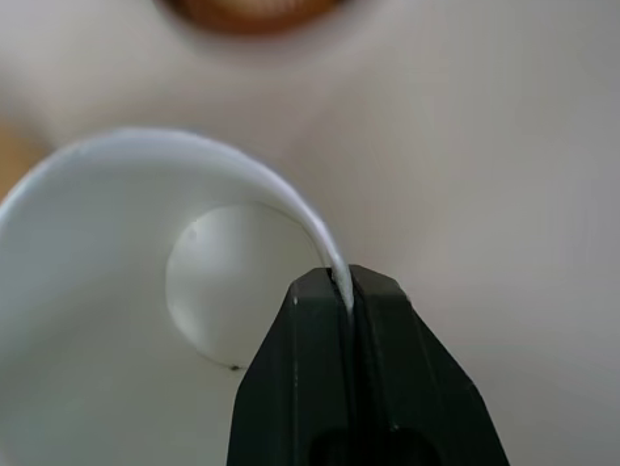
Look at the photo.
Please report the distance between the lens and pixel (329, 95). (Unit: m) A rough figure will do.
0.19

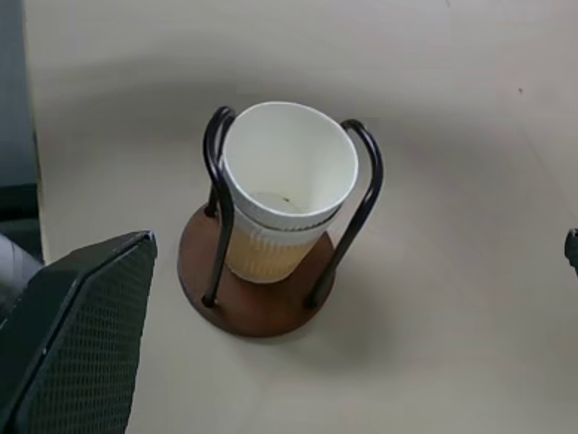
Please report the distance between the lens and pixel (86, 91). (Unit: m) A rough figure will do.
0.42

